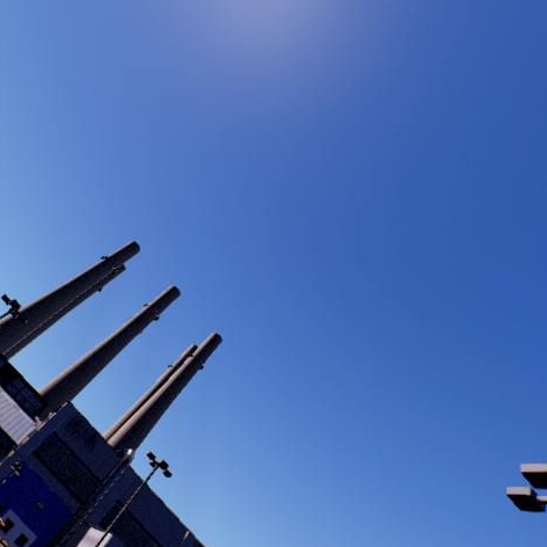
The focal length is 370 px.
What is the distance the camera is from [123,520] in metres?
31.6

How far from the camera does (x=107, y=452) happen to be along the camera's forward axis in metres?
32.6

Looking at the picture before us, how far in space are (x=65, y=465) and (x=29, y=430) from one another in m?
6.64

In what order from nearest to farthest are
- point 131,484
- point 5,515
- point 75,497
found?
point 5,515 → point 75,497 → point 131,484

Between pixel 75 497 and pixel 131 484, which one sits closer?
pixel 75 497

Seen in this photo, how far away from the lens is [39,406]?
39130mm

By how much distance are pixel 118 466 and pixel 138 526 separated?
538cm

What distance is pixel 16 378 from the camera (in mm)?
38559

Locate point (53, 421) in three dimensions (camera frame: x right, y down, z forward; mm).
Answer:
(-18851, 12490, 30720)

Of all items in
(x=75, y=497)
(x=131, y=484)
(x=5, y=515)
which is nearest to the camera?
(x=5, y=515)

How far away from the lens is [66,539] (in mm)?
27829

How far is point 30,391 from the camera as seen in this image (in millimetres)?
38980

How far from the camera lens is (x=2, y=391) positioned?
35450mm

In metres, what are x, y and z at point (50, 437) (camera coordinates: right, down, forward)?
(-18.94, 13.72, 30.43)

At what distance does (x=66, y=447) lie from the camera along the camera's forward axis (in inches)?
1213

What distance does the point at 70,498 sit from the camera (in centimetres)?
2974

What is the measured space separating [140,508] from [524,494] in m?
31.8

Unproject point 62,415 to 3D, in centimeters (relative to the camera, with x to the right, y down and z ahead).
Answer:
(-1844, 1218, 3123)

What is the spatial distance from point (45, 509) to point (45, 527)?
1.22 meters

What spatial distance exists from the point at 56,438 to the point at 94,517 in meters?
7.01

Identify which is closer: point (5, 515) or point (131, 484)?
point (5, 515)

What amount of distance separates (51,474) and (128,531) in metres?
8.13

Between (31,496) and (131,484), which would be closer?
(31,496)
